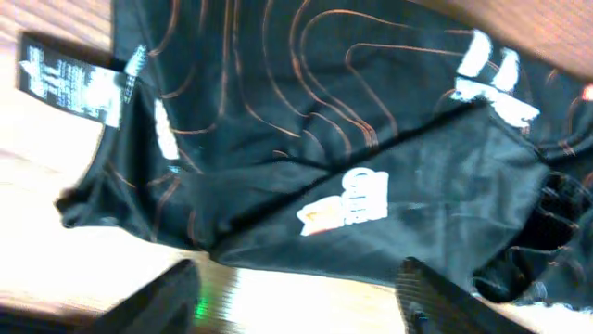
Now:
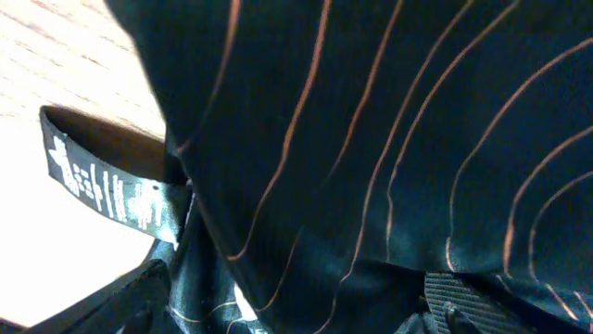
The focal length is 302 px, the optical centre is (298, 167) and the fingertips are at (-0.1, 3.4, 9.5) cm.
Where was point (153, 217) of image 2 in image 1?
[102, 103]
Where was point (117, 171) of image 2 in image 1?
[78, 62]
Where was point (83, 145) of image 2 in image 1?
[53, 48]
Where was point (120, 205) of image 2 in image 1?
[78, 95]
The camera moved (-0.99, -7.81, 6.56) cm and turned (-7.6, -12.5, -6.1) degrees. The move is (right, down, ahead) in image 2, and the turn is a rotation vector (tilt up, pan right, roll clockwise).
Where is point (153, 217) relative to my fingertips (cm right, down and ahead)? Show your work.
Match in image 1: (102, 103)
Lens distortion: small
Without the rotation = (102, 103) rotated by (7.6, 12.5, 6.1) degrees = (189, 53)
Disparity in y = 53 − 217 = -164 px
Pixels from centre = 53 − 167 = -114 px
Depth = (focal length × move down − pixels from centre × move ahead) / disparity = (302 × (-7.81) − (-114) × 6.56) / (-164) = (-2358.62 − (-747.84)) / (-164) = -1610.78 / (-164) = 9.8 cm
Right of the camera = (x − centre x) × depth / focal length = (153 − 298) × 9.8 / 302 = -4.7 cm
Down from the camera = (y − centre y) × depth / focal length = (217 − 167) × 9.8 / 302 = 1.6 cm
Offset = (right, down, depth) − fingertips = (-4.7, 1.6, 9.8) − (-0.1, 3.4, 9.5) = (-4.6, -1.8, 0.3) cm
Is that point where the fingertips would close? maybe
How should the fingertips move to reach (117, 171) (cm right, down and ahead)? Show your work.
Match in image 1: (78, 62)
Lens distortion: small
Without the rotation = (78, 62) rotated by (7.6, 12.5, 6.1) degrees = (170, 12)
Disparity in y = 12 − 171 = -159 px
Pixels from centre = 12 − 167 = -155 px
Depth = (focal length × move down − pixels from centre × move ahead) / disparity = (302 × (-7.81) − (-155) × 6.56) / (-159) = (-2358.62 − (-1016.8)) / (-159) = -1341.82 / (-159) = 8.4 cm
Right of the camera = (x − centre x) × depth / focal length = (117 − 298) × 8.4 / 302 = -5.0 cm
Down from the camera = (y − centre y) × depth / focal length = (171 − 167) × 8.4 / 302 = 0.1 cm
Offset = (right, down, depth) − fingertips = (-5.0, 0.1, 8.4) − (-0.1, 3.4, 9.5) = (-4.9, -3.3, -1.1) cm
Is that point where the fingertips would close? no
